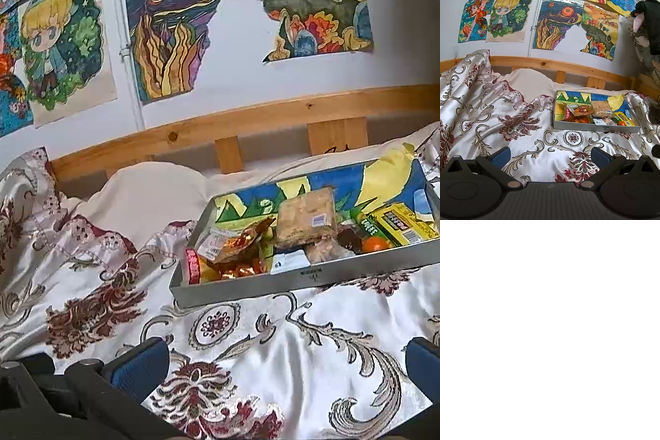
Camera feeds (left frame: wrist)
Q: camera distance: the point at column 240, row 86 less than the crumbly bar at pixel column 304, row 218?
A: No
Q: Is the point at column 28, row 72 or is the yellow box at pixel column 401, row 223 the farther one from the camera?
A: The point at column 28, row 72
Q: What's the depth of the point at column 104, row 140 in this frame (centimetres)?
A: 85.5 cm
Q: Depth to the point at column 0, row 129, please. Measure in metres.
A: 0.892 m
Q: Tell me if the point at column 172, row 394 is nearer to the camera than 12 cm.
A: No
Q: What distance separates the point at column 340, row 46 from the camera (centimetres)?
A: 69.2 cm
